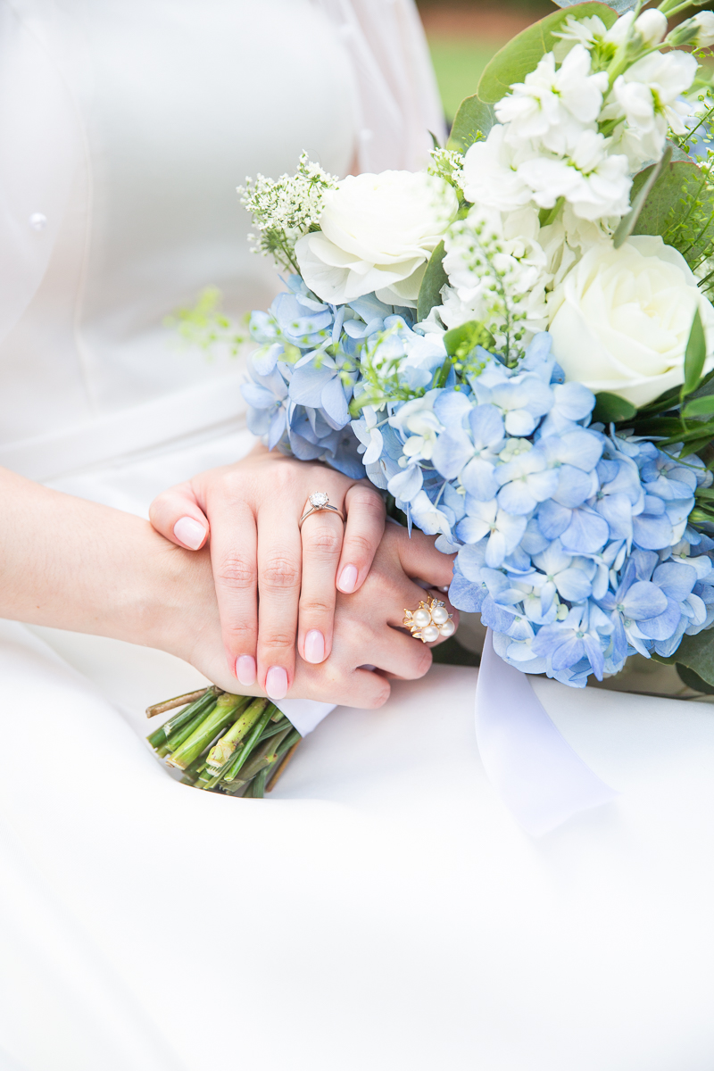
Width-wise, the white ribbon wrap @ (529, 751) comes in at 33mm.
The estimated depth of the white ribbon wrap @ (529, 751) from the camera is 370mm.
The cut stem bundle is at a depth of 414mm.
